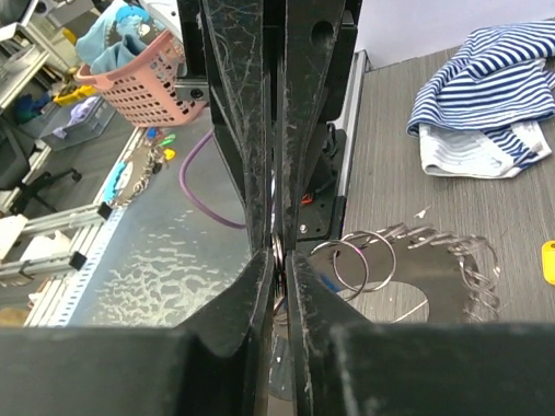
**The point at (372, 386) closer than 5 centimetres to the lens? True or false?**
true

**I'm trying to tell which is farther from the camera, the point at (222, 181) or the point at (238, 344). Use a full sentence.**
In this photo, of the point at (222, 181) and the point at (238, 344), the more distant one is the point at (222, 181).

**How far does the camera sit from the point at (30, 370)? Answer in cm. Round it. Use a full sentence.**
The camera is separated from the point at (30, 370) by 3 centimetres.

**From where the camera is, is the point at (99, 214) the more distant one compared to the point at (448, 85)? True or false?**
true

